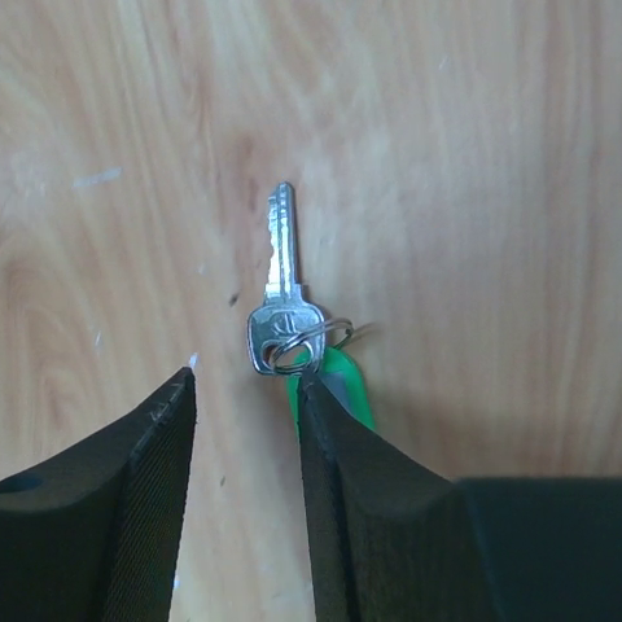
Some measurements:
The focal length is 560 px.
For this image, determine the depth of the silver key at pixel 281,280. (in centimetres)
15.4 centimeters
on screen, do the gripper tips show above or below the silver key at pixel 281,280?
below
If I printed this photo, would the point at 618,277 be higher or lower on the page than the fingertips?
higher
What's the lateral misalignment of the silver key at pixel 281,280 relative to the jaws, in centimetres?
right by 1.0 centimeters
